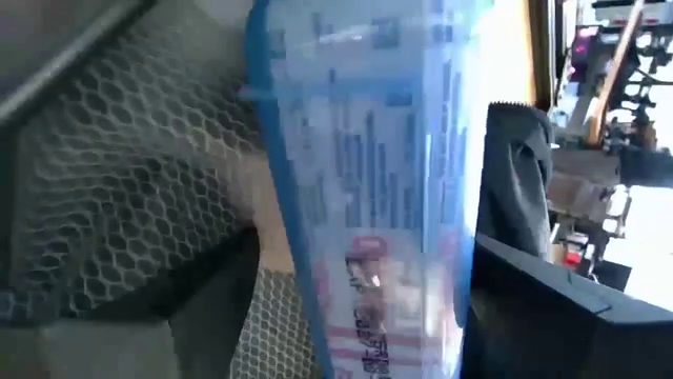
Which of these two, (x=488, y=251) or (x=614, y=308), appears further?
(x=488, y=251)

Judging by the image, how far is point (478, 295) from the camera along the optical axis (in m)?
0.09

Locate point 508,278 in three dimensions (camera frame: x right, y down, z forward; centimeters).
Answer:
(4.1, 2.1, 8.1)

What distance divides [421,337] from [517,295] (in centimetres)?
2.6

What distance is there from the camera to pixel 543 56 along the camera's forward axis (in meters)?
0.45

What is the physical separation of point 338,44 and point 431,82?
1.8 centimetres

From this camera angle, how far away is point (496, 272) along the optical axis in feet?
0.28

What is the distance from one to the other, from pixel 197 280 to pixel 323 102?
1.73 inches

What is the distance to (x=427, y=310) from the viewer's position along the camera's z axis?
0.08 metres

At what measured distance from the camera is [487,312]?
0.09 meters

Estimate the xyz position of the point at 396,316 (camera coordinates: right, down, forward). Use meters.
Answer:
(0.015, 0.031, 0.085)

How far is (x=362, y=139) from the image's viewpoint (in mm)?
68

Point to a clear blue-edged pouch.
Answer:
[362,158]

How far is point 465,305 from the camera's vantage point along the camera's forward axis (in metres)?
0.08

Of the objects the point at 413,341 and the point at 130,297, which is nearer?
the point at 130,297

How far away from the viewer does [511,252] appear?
89 millimetres
